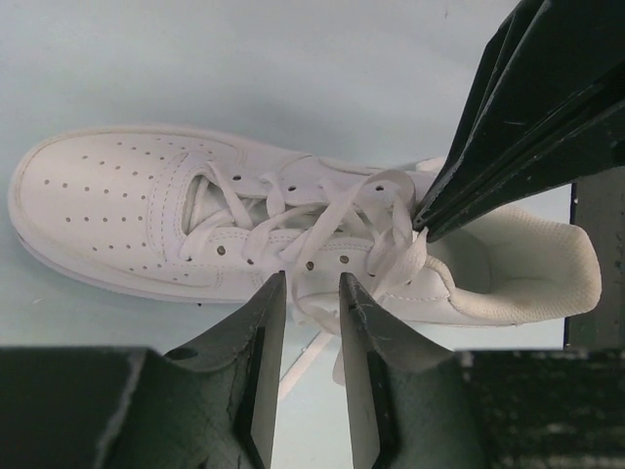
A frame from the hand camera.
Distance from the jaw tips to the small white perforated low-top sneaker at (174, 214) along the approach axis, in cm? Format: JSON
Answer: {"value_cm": 2.9}
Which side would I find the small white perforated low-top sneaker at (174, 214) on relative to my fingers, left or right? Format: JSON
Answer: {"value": "left"}
